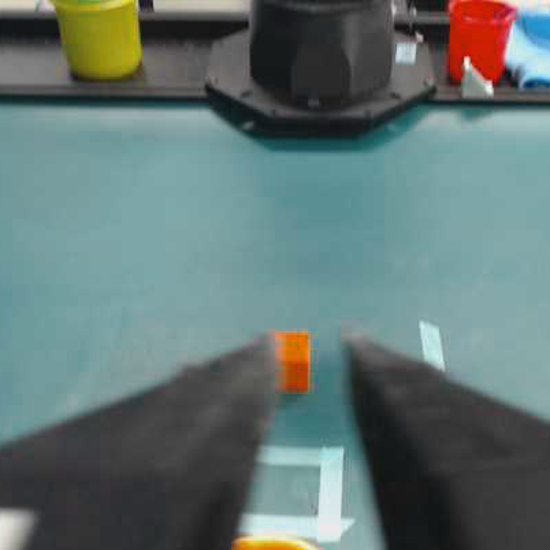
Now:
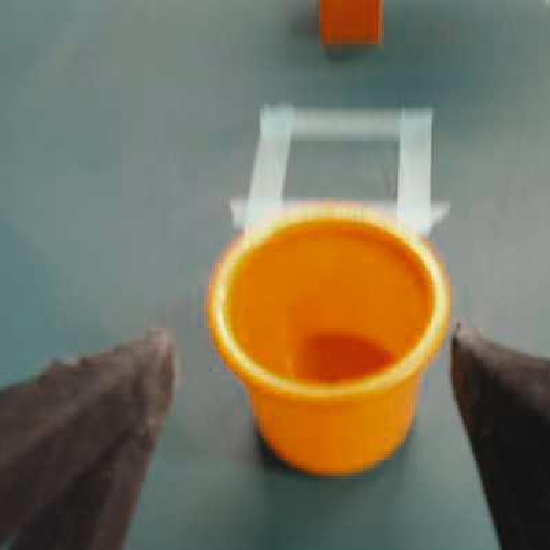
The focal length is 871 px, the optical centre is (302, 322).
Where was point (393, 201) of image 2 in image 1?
[315, 518]
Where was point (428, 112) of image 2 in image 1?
[340, 448]
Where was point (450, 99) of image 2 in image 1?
[358, 438]
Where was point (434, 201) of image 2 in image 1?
[343, 517]
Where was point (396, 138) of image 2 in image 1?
[318, 468]
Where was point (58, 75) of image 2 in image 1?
[78, 409]
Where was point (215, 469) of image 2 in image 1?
out of view
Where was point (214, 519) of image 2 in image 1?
out of view
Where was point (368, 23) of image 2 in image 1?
[302, 381]
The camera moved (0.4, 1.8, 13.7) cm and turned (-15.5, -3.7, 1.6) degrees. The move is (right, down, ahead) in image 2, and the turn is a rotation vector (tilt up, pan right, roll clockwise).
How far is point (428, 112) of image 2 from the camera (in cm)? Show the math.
Same point in image 1: (340, 448)
Lens distortion: small
Without the rotation = (340, 448) rotated by (15.5, 3.7, -1.6) degrees = (397, 209)
Shift in y = 209 - 112 = 97 px
Pixels from centre = 209 - 322 = -113 px
Depth = (focal length * move down - pixels from centre * move ahead) / shift = (871 * 1.8 - (-113) * 13.7) / 97 = (1567.8 - (-1548.1)) / 97 = 3115.9 / 97 = 32.1 cm
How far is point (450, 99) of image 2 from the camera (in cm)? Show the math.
Same point in image 1: (358, 438)
Lens distortion: small
Without the rotation = (358, 438) rotated by (15.5, 3.7, -1.6) degrees = (415, 198)
Shift in y = 198 - 99 = 99 px
Pixels from centre = 198 - 322 = -124 px
Depth = (focal length * move down - pixels from centre * move ahead) / shift = (871 * 1.8 - (-124) * 13.7) / 99 = (1567.8 - (-1698.8)) / 99 = 3266.6 / 99 = 33.0 cm
